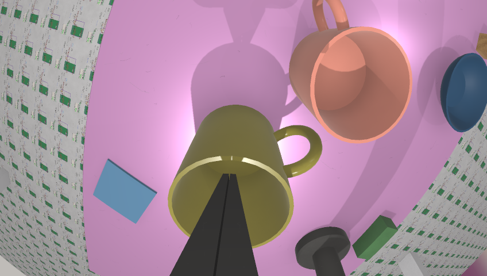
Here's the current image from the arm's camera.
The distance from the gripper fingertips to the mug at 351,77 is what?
0.180 m.
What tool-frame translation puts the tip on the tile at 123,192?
Left: 0.163 m; down: 0.115 m; forward: 0.118 m.
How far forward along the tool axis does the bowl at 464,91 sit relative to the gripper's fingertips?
0.127 m.
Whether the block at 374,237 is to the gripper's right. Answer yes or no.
Yes.
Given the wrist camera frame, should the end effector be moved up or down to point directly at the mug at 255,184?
Down.
